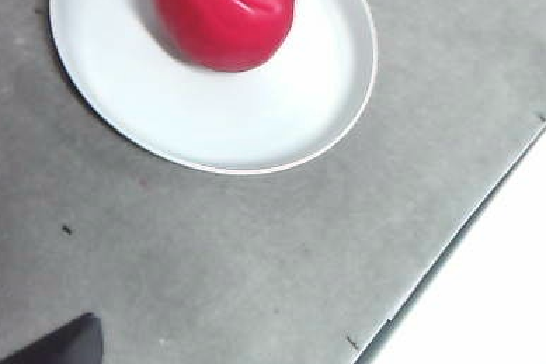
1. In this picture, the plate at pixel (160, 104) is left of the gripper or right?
left
